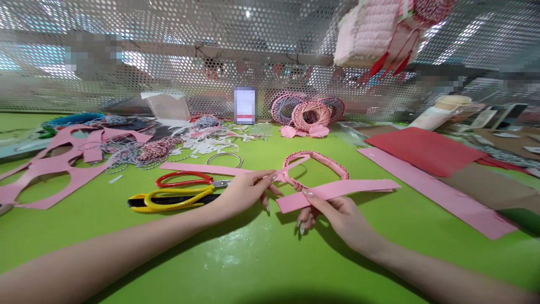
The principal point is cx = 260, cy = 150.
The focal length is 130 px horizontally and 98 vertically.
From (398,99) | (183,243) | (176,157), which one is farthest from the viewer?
(398,99)

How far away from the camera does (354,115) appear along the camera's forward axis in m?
0.67

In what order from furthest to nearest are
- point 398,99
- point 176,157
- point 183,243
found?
point 398,99, point 176,157, point 183,243

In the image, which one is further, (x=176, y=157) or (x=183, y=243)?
(x=176, y=157)

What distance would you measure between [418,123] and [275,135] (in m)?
0.61

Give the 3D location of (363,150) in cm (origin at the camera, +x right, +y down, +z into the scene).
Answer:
(32.3, 0.0, 41.8)

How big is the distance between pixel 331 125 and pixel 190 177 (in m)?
0.56

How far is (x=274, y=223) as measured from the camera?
221 millimetres

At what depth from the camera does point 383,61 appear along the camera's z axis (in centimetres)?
32.2

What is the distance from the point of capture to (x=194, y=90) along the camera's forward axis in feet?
1.84

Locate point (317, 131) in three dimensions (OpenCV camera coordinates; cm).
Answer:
(19.9, -8.8, 47.0)

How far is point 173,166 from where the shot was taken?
12.33 inches

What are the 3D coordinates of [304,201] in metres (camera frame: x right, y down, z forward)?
(0.065, 0.102, 0.200)

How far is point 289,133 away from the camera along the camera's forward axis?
46.8 cm

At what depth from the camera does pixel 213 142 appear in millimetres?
400

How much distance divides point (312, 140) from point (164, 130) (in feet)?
1.67

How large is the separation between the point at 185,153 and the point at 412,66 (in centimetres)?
76.4

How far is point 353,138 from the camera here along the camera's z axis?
0.47 meters

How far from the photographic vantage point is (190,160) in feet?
1.09

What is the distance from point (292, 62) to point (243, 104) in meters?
0.23

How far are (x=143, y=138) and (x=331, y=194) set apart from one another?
0.51m
